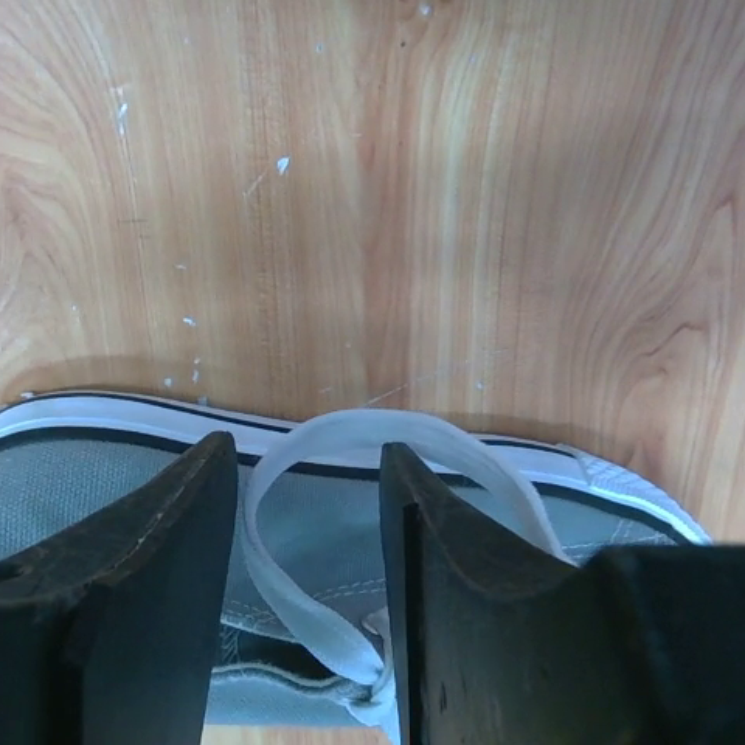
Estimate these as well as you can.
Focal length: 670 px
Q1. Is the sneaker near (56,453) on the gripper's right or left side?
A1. That's left.

